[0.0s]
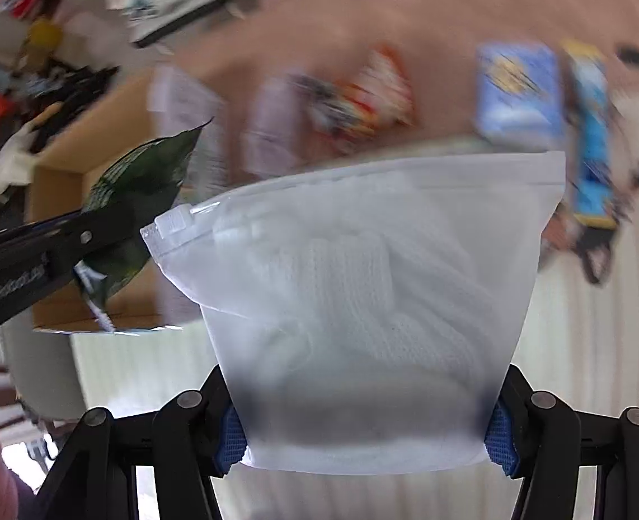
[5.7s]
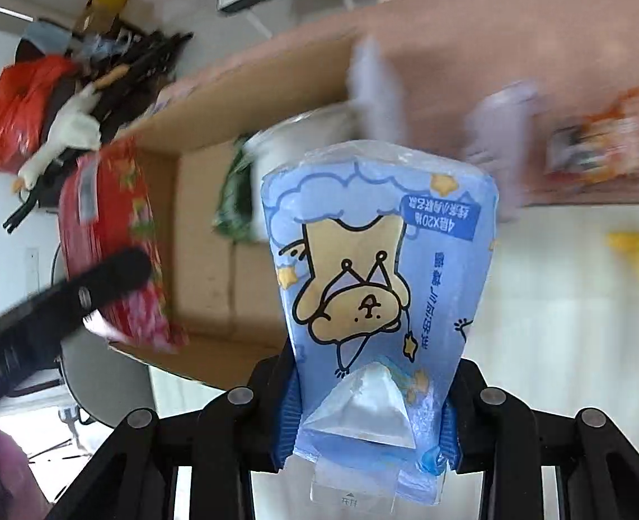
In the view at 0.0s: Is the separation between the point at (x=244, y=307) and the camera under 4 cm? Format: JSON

{"value": false}

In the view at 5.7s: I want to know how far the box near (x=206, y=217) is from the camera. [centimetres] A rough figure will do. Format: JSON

{"value_cm": 42}

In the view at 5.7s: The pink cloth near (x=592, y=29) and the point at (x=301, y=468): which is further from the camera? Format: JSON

{"value": "point at (x=301, y=468)"}

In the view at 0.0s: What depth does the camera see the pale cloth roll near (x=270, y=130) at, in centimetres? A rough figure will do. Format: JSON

{"value_cm": 32}

